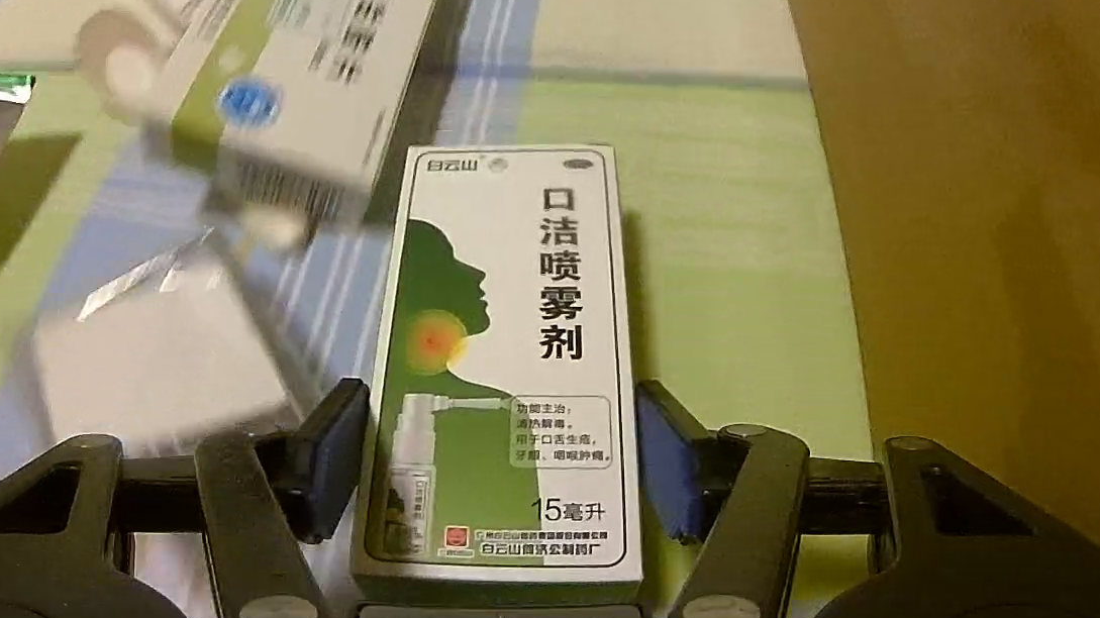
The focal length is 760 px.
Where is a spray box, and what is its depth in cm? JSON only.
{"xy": [498, 462], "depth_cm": 11.8}
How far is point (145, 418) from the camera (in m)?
0.15
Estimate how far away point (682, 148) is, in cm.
23.9
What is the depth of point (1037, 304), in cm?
9.6
